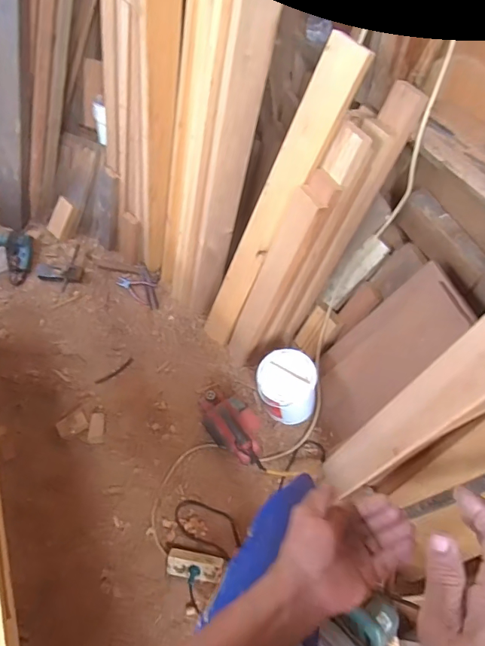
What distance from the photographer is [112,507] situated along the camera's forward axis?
1.299 m

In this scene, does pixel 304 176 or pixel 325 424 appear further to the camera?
pixel 325 424

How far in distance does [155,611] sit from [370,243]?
123.8 centimetres

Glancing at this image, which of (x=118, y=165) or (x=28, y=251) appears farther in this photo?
(x=28, y=251)

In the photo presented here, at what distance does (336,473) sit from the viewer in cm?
122.4

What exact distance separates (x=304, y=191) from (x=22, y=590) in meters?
1.336

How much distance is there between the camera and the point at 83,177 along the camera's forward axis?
184.1 centimetres

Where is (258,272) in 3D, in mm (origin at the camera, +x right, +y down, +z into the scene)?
(49, -155, 1284)

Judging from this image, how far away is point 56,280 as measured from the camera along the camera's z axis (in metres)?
1.767

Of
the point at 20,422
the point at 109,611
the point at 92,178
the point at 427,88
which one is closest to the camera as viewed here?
the point at 427,88

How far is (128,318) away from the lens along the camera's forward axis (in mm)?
1677

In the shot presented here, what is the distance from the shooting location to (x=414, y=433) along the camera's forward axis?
3.062 feet

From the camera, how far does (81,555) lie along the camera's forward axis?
123.7 cm

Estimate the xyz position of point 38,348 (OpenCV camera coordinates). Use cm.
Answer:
(-79.4, 9.8, 163.1)

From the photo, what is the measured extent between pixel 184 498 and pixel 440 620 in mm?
1099

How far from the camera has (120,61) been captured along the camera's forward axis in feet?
4.314

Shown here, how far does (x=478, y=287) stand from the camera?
1104mm

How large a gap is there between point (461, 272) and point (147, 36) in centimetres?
105.6

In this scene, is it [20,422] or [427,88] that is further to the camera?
[20,422]

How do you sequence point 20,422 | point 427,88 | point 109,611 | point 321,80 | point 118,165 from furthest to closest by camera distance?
point 118,165, point 20,422, point 109,611, point 427,88, point 321,80

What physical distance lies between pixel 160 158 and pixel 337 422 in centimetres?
104.4

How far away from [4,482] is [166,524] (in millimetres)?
540

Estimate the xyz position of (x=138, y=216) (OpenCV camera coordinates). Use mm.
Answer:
(-409, -418, 1649)
